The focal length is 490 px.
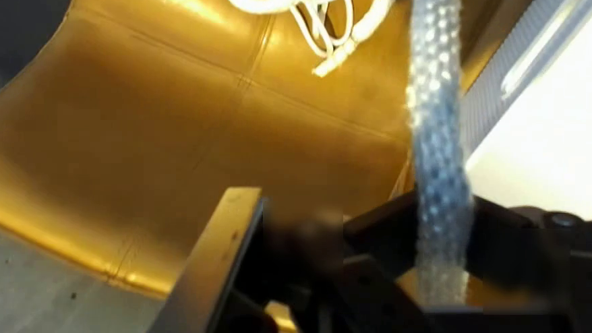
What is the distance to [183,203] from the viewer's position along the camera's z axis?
471mm

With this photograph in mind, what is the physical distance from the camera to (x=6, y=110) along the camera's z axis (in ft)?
1.646

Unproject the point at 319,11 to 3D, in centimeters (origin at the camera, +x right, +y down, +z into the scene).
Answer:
(2.5, -16.8, 52.9)

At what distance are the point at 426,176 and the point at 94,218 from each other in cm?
39.2

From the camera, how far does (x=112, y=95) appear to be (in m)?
0.541

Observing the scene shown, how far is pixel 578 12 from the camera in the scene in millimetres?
333

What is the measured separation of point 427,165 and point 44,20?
151.1 cm

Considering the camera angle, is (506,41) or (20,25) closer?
(506,41)

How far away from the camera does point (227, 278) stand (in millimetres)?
103

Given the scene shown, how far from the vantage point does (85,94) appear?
20.91 inches

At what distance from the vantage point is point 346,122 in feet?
1.868

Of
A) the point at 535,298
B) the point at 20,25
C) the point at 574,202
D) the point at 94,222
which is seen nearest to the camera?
the point at 535,298

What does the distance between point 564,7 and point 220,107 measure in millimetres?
359

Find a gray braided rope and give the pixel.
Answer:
(439,141)

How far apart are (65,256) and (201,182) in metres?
0.131

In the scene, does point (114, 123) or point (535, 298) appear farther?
point (114, 123)

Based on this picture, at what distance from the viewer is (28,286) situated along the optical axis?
0.505m

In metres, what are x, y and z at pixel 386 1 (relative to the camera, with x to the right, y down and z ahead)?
(0.092, -0.169, 0.496)
